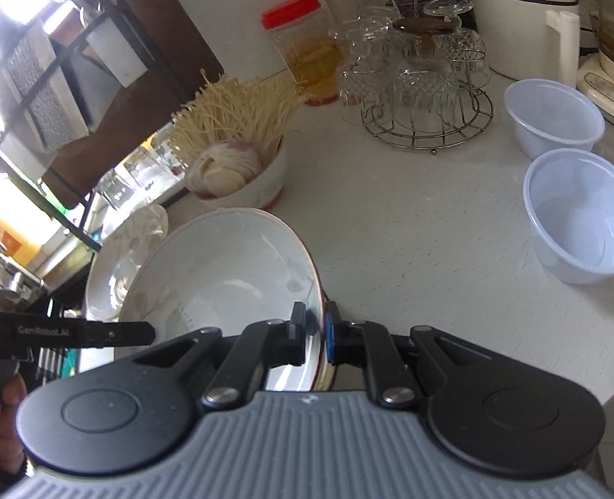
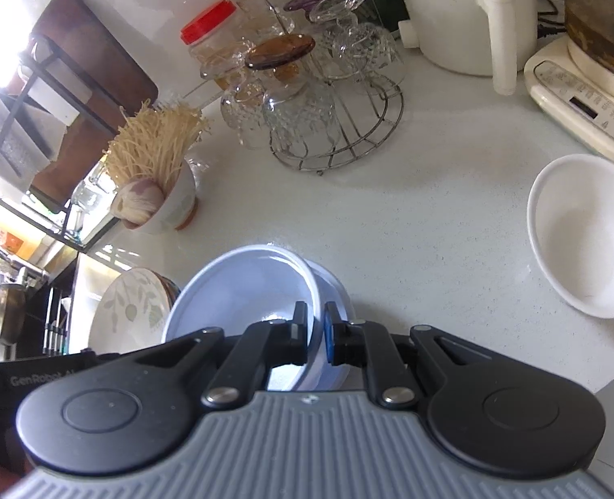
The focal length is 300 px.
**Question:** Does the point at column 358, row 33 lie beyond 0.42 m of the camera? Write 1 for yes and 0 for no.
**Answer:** 0

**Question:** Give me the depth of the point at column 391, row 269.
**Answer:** 0.228 m

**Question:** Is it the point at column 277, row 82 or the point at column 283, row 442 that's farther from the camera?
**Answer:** the point at column 277, row 82

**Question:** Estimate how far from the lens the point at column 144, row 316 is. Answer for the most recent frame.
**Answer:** 0.300 m

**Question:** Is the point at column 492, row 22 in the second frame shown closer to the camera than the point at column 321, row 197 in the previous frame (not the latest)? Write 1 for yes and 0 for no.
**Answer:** 1

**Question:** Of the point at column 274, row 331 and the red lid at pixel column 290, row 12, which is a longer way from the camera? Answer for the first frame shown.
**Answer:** the red lid at pixel column 290, row 12

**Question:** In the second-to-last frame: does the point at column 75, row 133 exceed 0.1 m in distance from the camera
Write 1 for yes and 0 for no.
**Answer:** 1

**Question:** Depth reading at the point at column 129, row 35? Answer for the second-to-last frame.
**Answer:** 0.237 m

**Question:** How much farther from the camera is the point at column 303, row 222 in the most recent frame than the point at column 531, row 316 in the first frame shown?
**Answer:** 0.118 m

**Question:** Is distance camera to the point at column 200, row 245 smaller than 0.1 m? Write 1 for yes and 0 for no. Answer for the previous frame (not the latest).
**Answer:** 0

